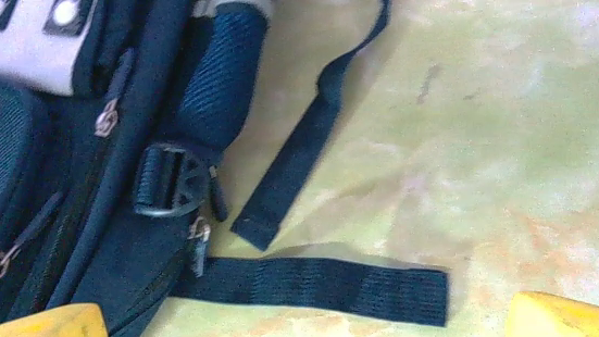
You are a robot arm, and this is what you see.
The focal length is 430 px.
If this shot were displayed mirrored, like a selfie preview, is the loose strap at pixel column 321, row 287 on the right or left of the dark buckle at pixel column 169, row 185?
left
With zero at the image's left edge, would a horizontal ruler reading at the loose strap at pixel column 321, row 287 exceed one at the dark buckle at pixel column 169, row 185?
yes
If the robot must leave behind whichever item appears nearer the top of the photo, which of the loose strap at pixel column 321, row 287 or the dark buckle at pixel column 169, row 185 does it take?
the loose strap
